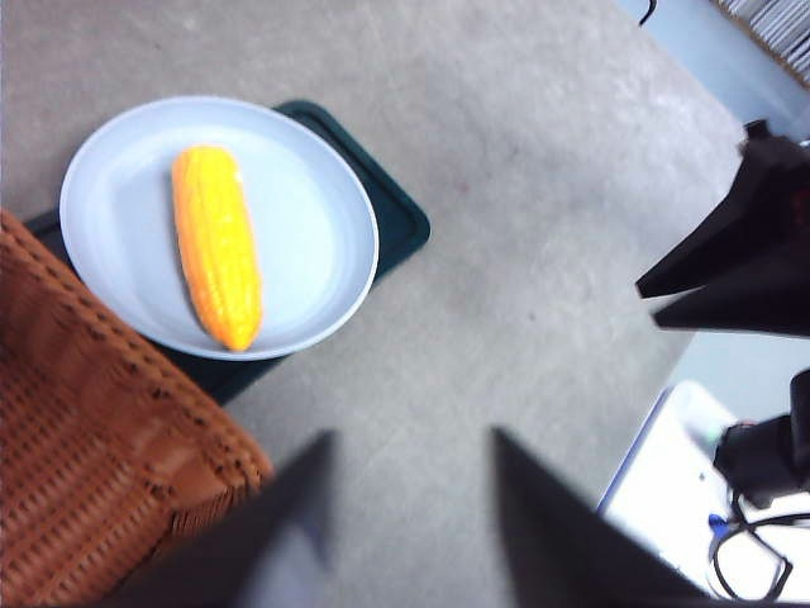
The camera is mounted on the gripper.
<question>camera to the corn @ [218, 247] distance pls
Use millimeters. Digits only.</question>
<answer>366</answer>
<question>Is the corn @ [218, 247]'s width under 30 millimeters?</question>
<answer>No</answer>
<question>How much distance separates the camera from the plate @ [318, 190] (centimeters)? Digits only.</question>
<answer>45.8</answer>
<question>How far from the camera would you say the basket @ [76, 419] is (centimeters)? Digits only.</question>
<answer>31.4</answer>
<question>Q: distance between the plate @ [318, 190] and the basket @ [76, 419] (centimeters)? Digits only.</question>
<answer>23.6</answer>
